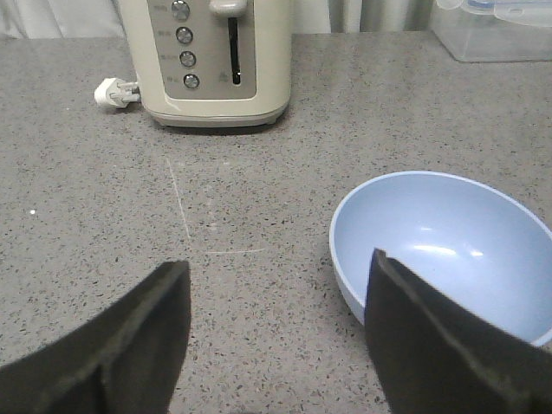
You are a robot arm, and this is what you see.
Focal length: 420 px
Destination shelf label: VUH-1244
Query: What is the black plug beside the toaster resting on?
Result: The plug beside the toaster is white, not black, and it rests on the speckled countertop.
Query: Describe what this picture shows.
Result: A speckled grey countertop holds a cream toaster at the back, an empty light blue bowl on the right and part of a clear container in the top right corner, with dark gripper fingers in the foreground.
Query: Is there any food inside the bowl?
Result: No, the bowl is empty.
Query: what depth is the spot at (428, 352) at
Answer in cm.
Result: 8.4 cm
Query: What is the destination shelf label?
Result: VUH-1244
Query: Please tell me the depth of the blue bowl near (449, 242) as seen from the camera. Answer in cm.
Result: 30.3 cm
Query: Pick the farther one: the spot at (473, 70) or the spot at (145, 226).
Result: the spot at (473, 70)
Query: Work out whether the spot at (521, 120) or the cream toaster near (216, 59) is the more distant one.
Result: the spot at (521, 120)
